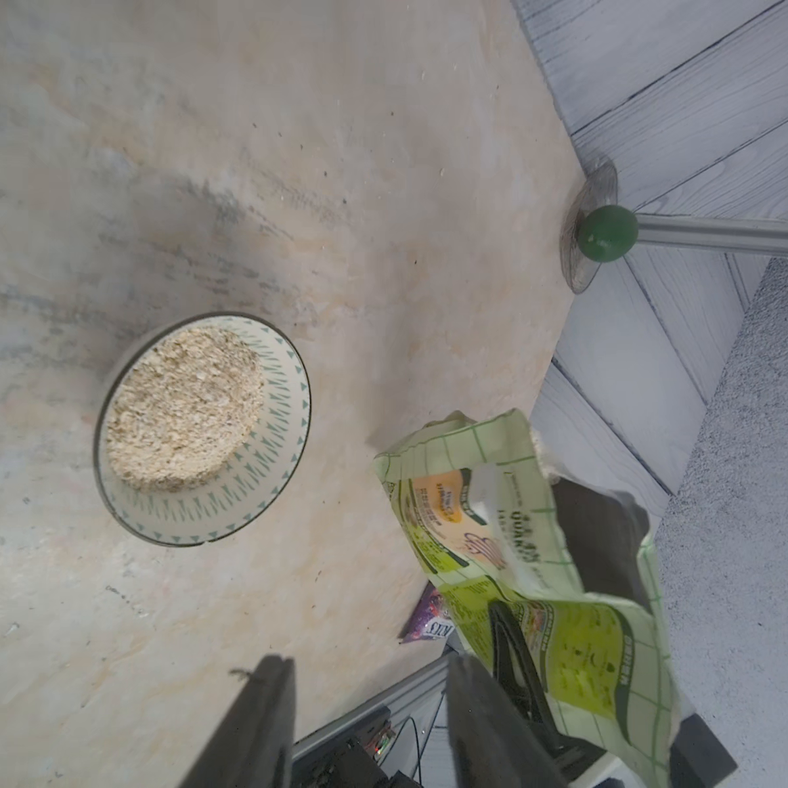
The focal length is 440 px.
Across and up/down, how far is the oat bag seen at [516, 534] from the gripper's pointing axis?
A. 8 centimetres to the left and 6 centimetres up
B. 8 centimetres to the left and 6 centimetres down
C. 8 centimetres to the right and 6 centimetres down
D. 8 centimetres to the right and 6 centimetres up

C. 8 centimetres to the right and 6 centimetres down

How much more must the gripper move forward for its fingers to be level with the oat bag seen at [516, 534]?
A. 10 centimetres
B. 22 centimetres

A. 10 centimetres

